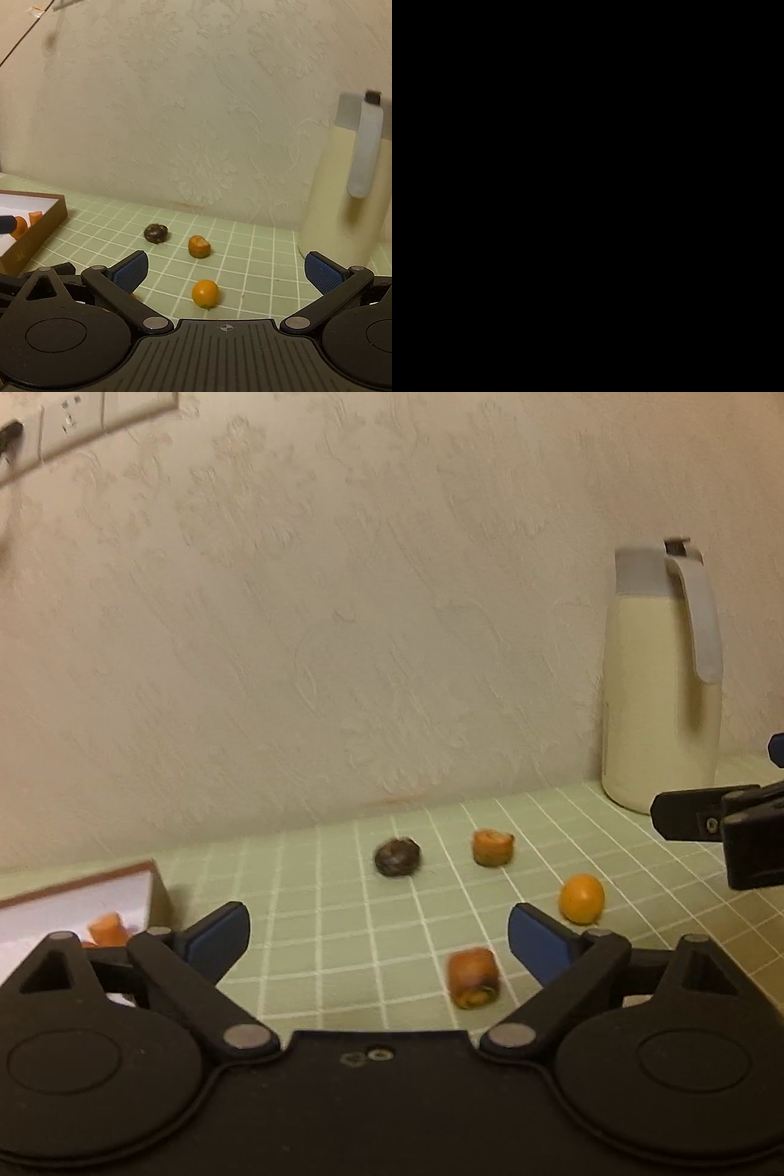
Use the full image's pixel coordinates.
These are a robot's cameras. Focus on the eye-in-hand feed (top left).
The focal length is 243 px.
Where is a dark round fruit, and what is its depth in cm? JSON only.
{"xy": [155, 233], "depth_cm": 37.9}
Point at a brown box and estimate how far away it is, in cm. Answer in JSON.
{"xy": [41, 230], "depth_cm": 31.6}
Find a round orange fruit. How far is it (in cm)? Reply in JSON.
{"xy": [205, 294], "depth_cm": 26.3}
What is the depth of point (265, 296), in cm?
29.7
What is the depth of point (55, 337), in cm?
4.1
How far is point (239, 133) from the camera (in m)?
0.435
